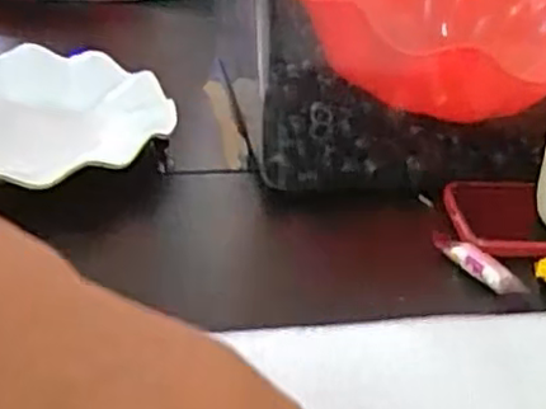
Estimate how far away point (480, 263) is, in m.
0.442
